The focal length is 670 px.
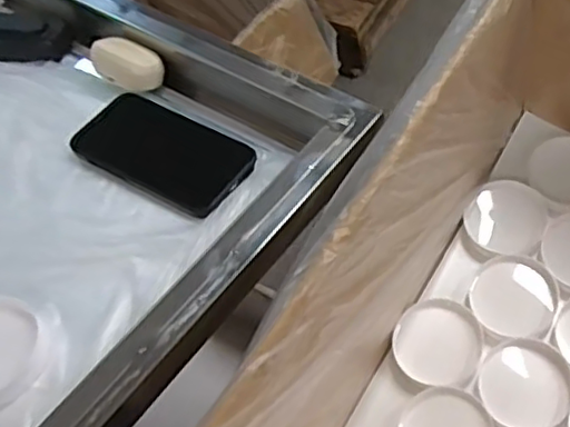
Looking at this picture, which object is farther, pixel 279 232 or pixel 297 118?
pixel 297 118

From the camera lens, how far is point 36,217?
0.571 m

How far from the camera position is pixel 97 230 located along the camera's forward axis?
0.552m

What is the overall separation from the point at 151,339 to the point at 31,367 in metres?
0.097

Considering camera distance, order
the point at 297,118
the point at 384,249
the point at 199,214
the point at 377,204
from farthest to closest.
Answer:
the point at 297,118 → the point at 199,214 → the point at 384,249 → the point at 377,204

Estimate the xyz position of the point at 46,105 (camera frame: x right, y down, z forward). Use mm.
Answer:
(-205, -96, 640)

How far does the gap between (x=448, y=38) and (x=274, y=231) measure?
190 millimetres

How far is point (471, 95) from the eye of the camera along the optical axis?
1.596 ft

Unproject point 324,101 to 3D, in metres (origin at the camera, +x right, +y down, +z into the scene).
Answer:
(0.034, -0.090, 0.544)

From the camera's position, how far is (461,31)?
47.7 centimetres

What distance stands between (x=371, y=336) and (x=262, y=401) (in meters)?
0.170

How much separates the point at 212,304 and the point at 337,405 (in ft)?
0.474

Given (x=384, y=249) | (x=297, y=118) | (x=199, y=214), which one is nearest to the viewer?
(x=384, y=249)

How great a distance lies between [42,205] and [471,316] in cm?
36.3

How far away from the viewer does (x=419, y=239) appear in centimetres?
53.3

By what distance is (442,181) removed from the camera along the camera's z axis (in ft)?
1.690

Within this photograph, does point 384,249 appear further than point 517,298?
No

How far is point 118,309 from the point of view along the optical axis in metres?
0.511

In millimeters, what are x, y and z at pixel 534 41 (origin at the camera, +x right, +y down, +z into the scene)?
(219, -152, 560)

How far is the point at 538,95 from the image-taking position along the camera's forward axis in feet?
2.053

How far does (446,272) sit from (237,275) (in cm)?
23.2

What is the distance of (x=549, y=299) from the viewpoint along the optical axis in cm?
56.3

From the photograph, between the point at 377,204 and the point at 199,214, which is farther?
the point at 199,214
